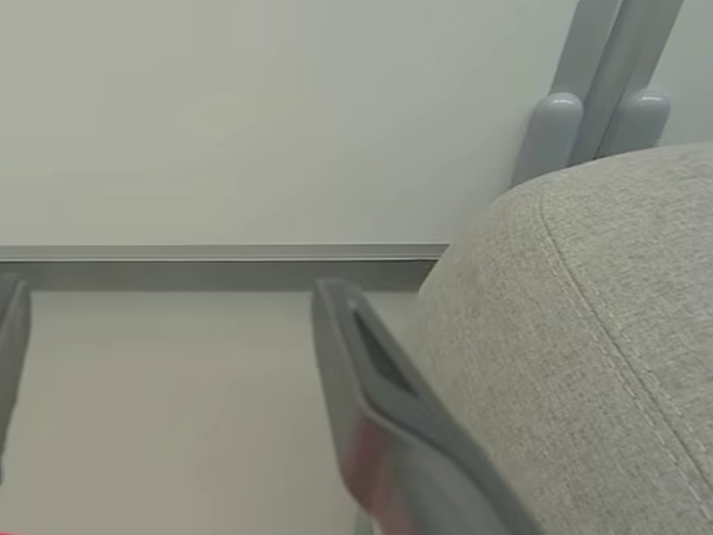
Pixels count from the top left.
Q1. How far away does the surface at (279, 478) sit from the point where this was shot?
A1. 59.5cm

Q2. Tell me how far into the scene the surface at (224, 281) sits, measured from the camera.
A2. 76.6cm

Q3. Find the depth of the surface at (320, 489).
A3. 59.4cm

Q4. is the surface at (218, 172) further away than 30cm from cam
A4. yes

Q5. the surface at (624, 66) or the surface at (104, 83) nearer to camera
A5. the surface at (104, 83)

